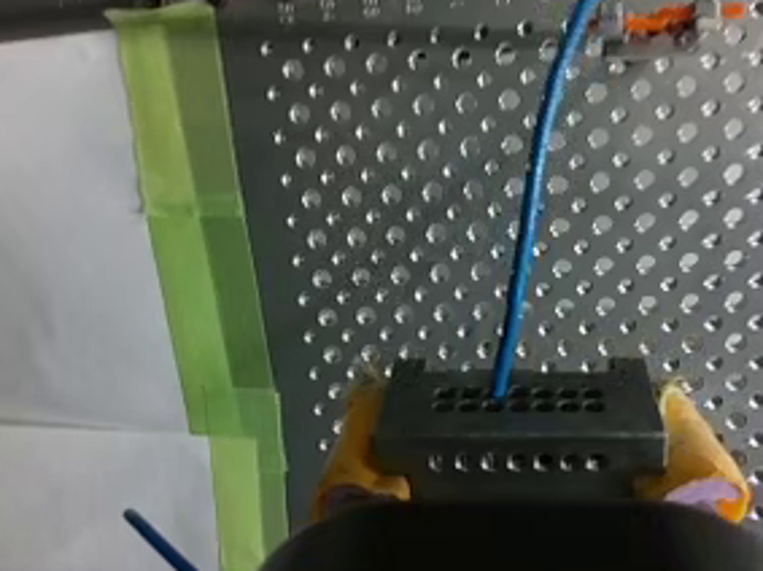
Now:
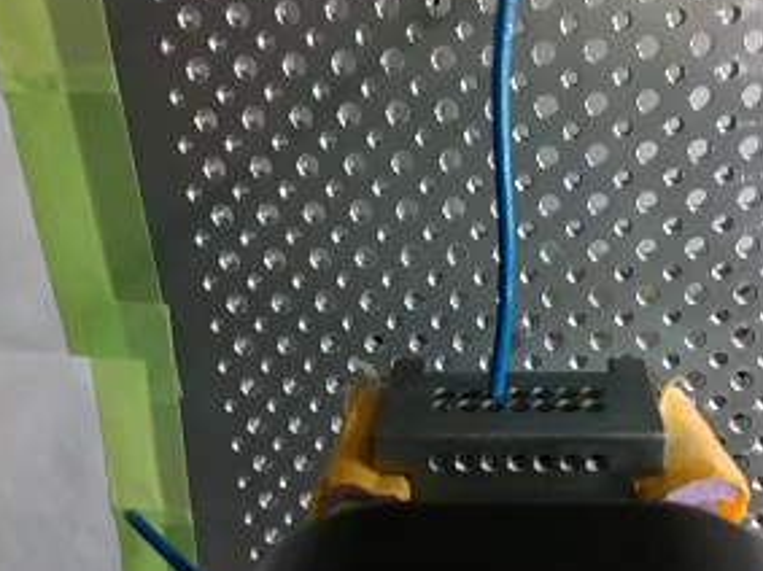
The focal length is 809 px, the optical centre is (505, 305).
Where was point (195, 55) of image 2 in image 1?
[310, 187]
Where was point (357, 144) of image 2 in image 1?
[442, 257]
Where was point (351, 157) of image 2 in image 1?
[437, 268]
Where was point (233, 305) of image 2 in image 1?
[334, 392]
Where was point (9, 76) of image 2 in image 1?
[153, 204]
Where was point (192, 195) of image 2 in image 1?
[303, 300]
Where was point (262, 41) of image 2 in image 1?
[365, 176]
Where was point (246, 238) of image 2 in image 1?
[347, 336]
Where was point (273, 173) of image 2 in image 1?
[371, 282]
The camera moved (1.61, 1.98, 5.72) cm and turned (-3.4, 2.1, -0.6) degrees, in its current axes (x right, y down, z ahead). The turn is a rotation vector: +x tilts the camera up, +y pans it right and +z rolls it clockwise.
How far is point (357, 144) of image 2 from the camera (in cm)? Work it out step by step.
In image 1: (442, 257)
Lens distortion: small
With the camera's turn undone = (442, 257) rotated by (3.4, -2.1, 0.6) degrees = (412, 208)
Shift in y = 208 - 144 = 64 px
Pixels from centre = 208 - 305 = -97 px
Depth = (focal length · move down - pixels from centre · move ahead) / shift = (809 · 1.98 - (-97) · 5.72) / 64 = (1601.82 - (-554.84)) / 64 = 2156.66 / 64 = 33.7 cm
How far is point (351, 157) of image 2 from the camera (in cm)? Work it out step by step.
In image 1: (437, 268)
Lens distortion: small
With the camera's turn undone = (437, 268) rotated by (3.4, -2.1, 0.6) degrees = (407, 219)
Shift in y = 219 - 157 = 62 px
Pixels from centre = 219 - 305 = -86 px
Depth = (focal length · move down - pixels from centre · move ahead) / shift = (809 · 1.98 - (-86) · 5.72) / 62 = (1601.82 - (-491.92)) / 62 = 2093.74 / 62 = 33.8 cm
